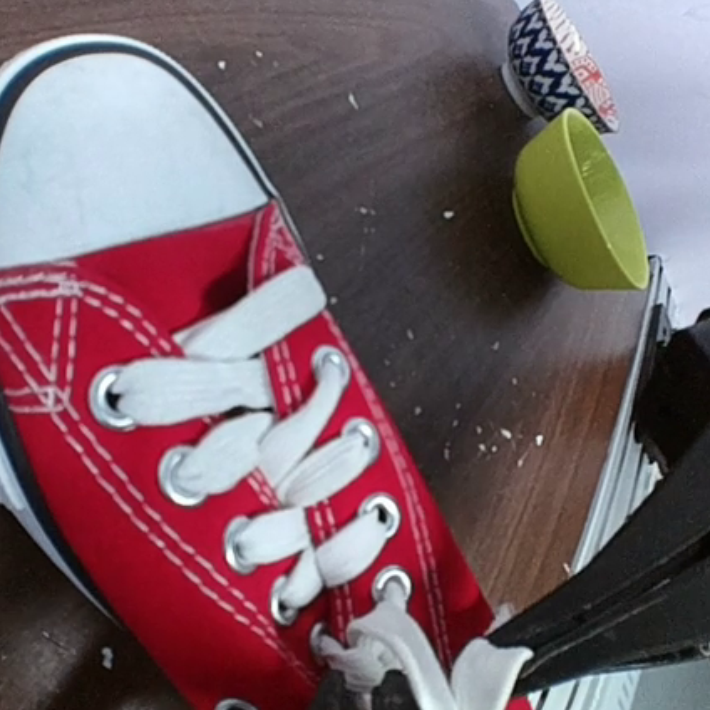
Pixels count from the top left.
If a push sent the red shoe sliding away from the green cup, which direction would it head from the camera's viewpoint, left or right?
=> left
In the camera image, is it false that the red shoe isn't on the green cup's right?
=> no
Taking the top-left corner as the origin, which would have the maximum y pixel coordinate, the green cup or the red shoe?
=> the red shoe
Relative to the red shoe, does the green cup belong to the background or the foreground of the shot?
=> the background
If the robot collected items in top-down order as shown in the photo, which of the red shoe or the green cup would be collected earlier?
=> the green cup
